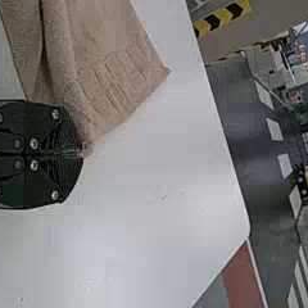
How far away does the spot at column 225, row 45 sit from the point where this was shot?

261.4 cm

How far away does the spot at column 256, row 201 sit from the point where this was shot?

379.4 cm

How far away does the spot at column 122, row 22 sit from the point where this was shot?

39.1 cm

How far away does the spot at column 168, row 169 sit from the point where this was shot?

40.6 cm

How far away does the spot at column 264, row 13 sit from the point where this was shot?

219.1 cm

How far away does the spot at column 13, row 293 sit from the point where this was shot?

20.6 cm

